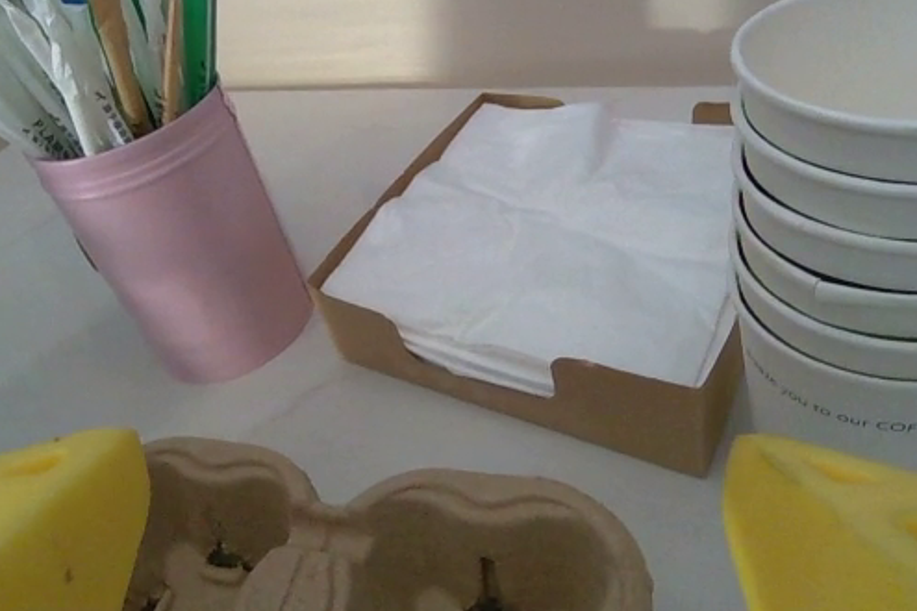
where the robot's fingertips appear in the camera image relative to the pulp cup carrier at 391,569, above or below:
above
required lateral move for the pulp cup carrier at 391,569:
left
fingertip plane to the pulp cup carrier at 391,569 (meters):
0.096
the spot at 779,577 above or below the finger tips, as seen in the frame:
below
